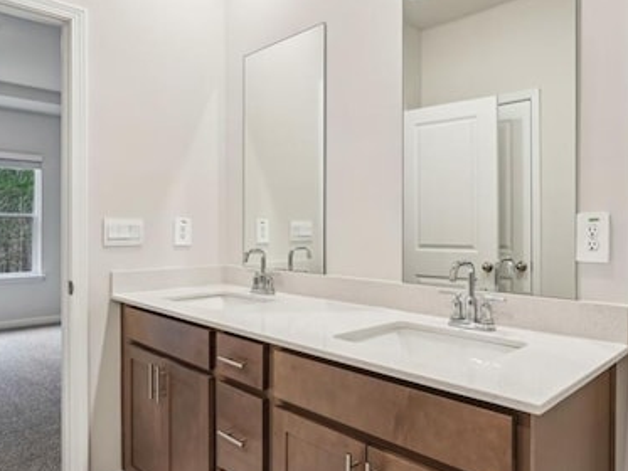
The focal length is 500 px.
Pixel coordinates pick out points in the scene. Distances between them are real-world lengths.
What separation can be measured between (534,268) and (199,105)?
1.87m

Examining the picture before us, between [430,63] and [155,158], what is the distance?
139 cm

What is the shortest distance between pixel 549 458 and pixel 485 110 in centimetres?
104

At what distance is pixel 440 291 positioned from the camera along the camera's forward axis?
1.66 meters

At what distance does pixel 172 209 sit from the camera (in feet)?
8.29

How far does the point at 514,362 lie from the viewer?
3.74 feet

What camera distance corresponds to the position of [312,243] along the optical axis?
221 cm

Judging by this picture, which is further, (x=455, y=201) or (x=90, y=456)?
(x=90, y=456)

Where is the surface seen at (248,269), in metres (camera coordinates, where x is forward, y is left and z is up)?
(2.56, 0.32, -0.17)

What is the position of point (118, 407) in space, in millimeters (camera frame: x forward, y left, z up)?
(2367, 861, -773)

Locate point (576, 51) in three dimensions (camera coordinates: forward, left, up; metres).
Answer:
(1.34, -0.74, 0.52)

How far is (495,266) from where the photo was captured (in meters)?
1.53

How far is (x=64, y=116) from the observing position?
7.46 ft

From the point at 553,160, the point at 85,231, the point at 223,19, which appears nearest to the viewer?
the point at 553,160

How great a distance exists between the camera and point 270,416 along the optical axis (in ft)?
4.90

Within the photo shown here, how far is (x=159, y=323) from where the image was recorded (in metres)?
2.03

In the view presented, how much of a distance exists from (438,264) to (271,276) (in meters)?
0.90

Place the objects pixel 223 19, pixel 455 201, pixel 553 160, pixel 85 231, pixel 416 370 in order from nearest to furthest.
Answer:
pixel 416 370 → pixel 553 160 → pixel 455 201 → pixel 85 231 → pixel 223 19

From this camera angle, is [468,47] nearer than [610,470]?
No

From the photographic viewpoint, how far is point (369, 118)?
193 centimetres

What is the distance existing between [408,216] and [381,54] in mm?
626

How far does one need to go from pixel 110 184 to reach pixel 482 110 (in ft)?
5.36

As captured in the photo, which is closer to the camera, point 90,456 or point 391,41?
point 391,41
